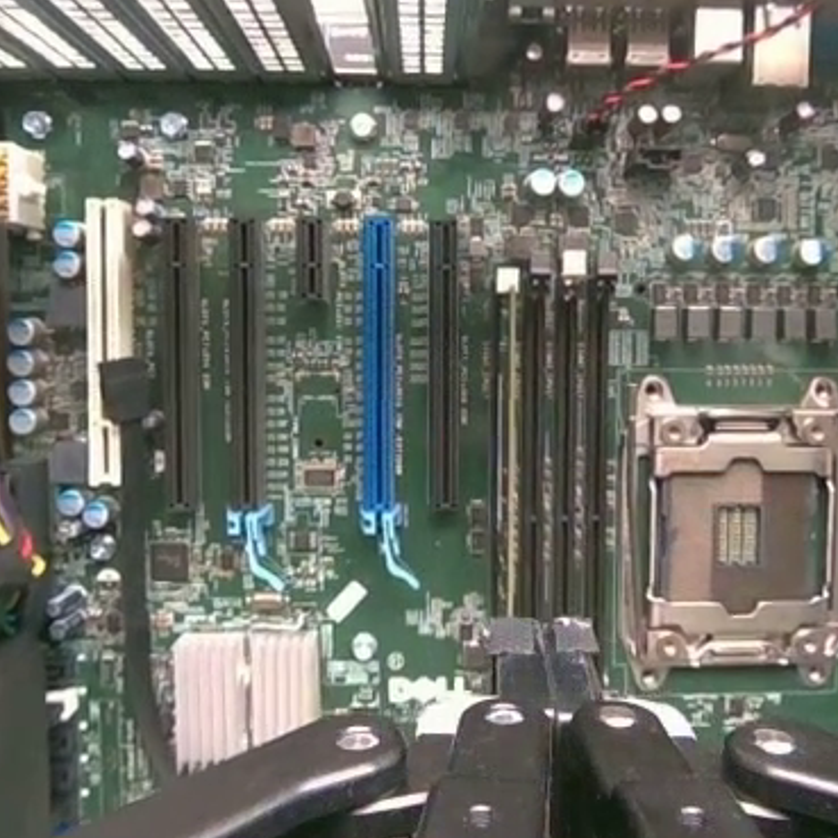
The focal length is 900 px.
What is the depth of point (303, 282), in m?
0.274
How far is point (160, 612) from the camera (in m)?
0.284
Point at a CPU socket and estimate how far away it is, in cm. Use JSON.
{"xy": [736, 489], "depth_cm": 29.0}
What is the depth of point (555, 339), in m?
0.286
